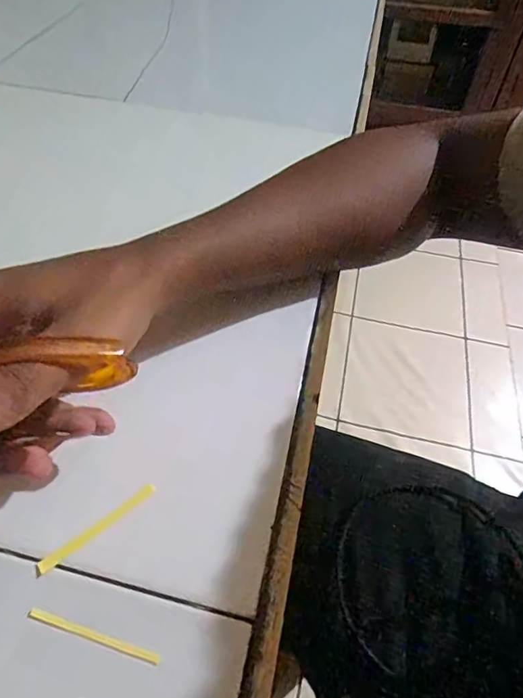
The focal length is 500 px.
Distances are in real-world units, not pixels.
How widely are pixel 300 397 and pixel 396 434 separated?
2.847 ft

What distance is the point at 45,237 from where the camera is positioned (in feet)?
1.708

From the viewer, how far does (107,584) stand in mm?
227

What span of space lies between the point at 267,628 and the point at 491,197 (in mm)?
270

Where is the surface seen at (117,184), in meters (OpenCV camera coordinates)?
(-0.153, -0.176, 0.513)

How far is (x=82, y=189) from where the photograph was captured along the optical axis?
1.670 feet

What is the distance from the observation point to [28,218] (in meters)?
0.508

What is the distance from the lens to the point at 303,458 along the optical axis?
263 mm

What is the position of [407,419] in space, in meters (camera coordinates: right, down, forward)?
(0.317, 0.147, 1.120)

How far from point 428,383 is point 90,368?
110.6cm

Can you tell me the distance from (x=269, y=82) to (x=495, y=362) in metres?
0.912

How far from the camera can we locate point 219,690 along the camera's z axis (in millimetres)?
208

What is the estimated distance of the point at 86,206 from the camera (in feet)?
1.705

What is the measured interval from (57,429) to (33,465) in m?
0.017

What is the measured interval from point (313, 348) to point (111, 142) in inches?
13.07

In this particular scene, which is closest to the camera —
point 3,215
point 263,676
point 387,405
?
point 263,676

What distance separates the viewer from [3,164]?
0.474m

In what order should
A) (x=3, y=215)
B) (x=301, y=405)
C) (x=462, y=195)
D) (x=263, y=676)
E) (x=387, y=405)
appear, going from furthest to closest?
(x=387, y=405) > (x=3, y=215) > (x=462, y=195) > (x=301, y=405) > (x=263, y=676)

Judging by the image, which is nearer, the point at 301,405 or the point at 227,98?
the point at 301,405

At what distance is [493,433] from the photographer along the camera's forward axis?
1121 mm

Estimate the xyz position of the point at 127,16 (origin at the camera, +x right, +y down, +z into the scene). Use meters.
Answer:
(-0.318, -0.787, 1.094)

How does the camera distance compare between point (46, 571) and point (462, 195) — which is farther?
point (462, 195)

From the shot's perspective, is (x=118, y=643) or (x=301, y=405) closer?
(x=118, y=643)
